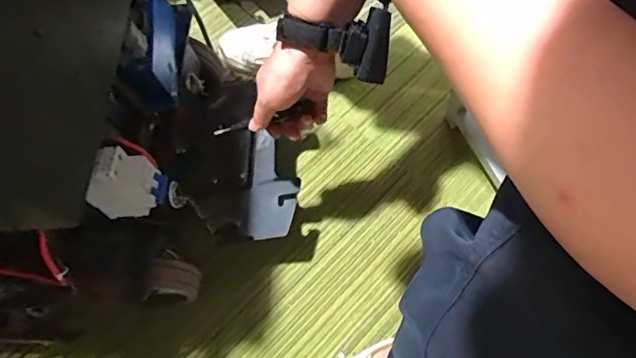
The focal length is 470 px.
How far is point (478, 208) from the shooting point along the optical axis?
2.342 ft

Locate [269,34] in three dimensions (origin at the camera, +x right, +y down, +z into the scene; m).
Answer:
(-0.075, -0.243, 0.813)

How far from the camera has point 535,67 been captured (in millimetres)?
148

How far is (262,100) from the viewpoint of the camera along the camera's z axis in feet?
1.60

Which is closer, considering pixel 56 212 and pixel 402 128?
pixel 56 212

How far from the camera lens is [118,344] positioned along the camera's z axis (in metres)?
0.72

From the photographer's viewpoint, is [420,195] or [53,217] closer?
[53,217]

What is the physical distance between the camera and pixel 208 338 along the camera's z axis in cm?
69.9

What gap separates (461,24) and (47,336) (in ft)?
2.25

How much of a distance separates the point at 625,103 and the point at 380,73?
0.34 metres

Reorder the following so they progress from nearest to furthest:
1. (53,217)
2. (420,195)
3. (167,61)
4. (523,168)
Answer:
(523,168), (53,217), (167,61), (420,195)

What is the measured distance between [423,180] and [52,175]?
19.13 inches

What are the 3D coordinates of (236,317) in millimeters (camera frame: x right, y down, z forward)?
(-110, 197, 704)

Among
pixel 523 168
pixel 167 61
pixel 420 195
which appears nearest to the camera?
pixel 523 168

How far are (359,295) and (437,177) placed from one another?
0.23 m

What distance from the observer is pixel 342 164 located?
2.568 feet

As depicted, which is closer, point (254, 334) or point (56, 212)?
point (56, 212)

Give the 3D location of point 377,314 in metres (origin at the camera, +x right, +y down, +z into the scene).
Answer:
(0.088, 0.193, 0.670)

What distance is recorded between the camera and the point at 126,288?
0.59 metres

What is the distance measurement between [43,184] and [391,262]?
0.43m

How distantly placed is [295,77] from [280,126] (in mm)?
93

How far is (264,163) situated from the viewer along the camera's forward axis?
2.282 feet

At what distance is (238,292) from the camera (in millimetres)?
721
